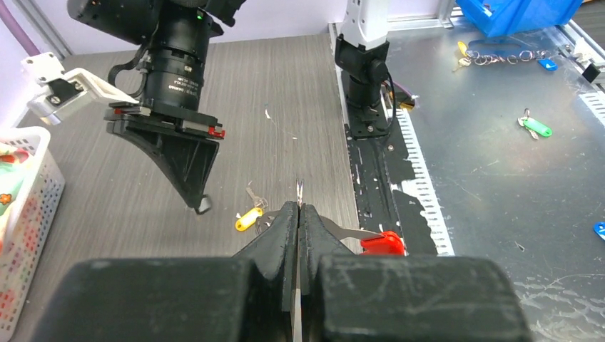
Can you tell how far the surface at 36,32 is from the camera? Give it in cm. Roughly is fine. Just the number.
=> 76
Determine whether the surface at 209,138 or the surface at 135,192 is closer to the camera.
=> surface at 209,138
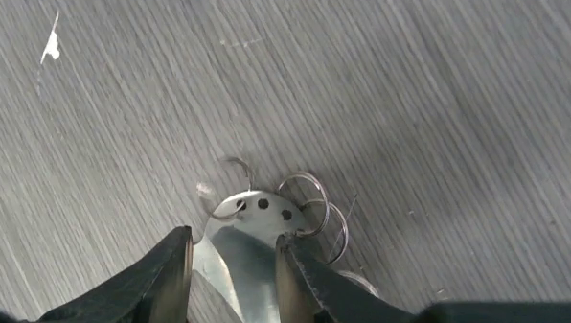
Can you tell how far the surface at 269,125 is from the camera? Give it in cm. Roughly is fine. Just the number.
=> 16
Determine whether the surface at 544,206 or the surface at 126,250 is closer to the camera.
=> surface at 544,206
